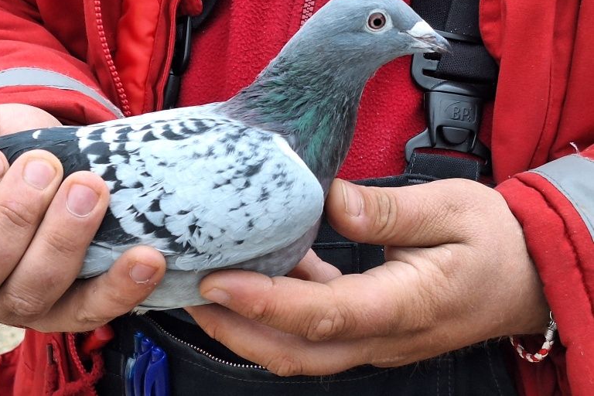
- the black plastic buckle at pixel (450, 108) measured length (cm): 7.1
- the black plastic buckle at pixel (450, 108) est. width (cm): 4.5
- line length the red and white wristband at pixel (544, 346) to the black plastic buckle at pixel (450, 108) (cm): 11.5
- the black shoulder strap at pixel (452, 69) z-depth (cm): 51.6
